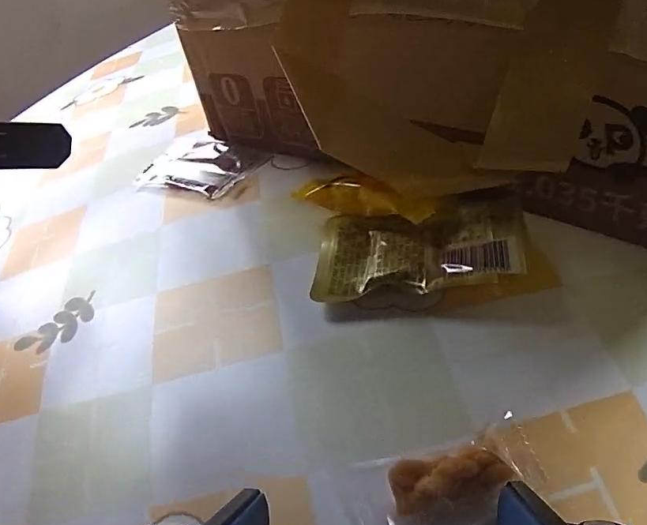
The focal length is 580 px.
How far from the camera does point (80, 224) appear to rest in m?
0.348

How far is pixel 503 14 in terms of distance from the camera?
207 mm

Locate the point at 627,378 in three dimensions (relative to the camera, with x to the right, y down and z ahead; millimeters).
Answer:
(106, 38, 185)

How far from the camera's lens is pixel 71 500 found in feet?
0.646

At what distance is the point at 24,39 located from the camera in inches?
44.27

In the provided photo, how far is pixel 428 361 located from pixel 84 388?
0.484 feet

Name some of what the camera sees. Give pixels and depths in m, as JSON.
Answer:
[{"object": "silvery packet", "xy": [205, 170], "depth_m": 0.351}, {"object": "brown nugget", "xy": [445, 489], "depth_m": 0.163}, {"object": "olive-gold packet", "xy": [420, 261], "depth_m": 0.241}, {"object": "taped cardboard box", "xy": [457, 6], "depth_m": 0.217}, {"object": "yellow packet", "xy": [366, 198], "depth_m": 0.265}]

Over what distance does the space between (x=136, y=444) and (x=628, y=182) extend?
0.221m

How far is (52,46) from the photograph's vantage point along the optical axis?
3.800ft

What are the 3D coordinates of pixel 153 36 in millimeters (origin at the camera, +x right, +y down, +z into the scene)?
(-208, -280, 668)

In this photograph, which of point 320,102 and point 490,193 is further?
point 490,193

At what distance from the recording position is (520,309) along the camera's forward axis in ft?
0.724

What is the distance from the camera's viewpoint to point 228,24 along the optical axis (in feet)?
0.975

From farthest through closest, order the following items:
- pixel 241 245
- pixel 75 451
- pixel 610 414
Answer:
pixel 241 245 > pixel 75 451 > pixel 610 414

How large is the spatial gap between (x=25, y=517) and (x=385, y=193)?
7.98 inches

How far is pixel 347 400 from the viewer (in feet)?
0.673

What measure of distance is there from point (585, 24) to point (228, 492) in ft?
0.665
